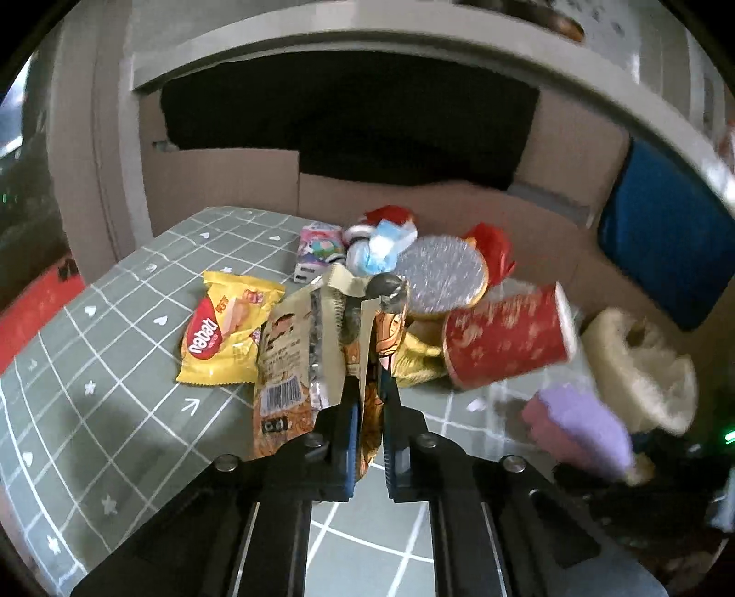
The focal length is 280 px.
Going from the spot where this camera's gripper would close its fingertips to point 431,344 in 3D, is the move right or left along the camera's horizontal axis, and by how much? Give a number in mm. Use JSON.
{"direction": "right", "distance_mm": 45}

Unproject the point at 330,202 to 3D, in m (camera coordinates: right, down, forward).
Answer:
(-0.056, -0.159, 0.398)

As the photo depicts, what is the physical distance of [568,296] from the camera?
34.7 cm

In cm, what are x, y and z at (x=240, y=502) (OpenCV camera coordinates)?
(-3.4, 5.1, 5.6)

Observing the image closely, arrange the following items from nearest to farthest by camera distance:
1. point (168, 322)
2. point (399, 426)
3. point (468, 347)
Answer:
point (399, 426), point (468, 347), point (168, 322)

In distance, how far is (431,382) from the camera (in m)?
0.208

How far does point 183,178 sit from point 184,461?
0.563 metres

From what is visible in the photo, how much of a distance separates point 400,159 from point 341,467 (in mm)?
342

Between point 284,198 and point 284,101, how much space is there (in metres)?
0.160

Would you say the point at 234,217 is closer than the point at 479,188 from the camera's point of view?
No

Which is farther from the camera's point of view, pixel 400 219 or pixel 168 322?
pixel 400 219

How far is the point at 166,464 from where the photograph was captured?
12.0cm

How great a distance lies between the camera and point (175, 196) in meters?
0.487

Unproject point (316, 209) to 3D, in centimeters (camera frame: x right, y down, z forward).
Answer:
(-7.9, -15.4, 41.1)

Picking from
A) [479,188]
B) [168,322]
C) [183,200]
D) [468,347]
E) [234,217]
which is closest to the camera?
[468,347]

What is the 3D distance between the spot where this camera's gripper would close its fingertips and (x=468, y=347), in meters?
0.082

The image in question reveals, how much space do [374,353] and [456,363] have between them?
9.2cm

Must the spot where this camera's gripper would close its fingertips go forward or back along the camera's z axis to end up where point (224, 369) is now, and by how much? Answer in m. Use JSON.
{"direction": "forward", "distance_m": 0.045}

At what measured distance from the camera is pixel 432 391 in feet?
0.662

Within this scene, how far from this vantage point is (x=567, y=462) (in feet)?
0.474

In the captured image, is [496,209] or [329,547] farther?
[496,209]

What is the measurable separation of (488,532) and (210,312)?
219 millimetres

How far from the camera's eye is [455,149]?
0.281 metres

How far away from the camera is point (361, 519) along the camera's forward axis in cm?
12.3

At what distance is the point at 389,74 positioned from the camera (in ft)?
0.828

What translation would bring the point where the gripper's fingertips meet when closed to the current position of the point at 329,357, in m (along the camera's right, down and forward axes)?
(-0.017, -0.014, -0.007)

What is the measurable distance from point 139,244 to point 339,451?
31.33 inches
